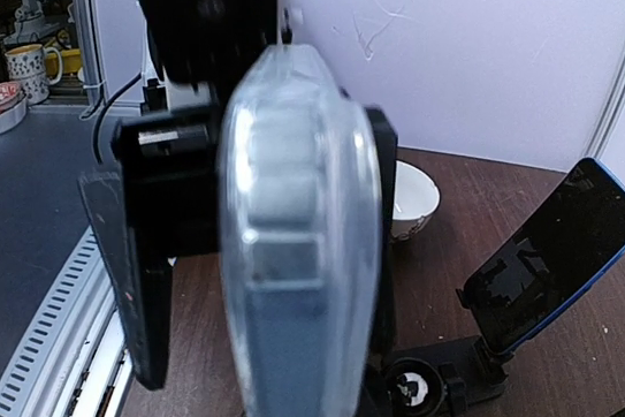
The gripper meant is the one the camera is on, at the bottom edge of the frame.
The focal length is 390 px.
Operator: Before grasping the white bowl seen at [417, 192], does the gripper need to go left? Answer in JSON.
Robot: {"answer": false}
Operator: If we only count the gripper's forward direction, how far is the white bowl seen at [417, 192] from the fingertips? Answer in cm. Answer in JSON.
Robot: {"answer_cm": 36.6}
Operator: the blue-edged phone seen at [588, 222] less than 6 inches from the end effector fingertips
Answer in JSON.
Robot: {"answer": false}
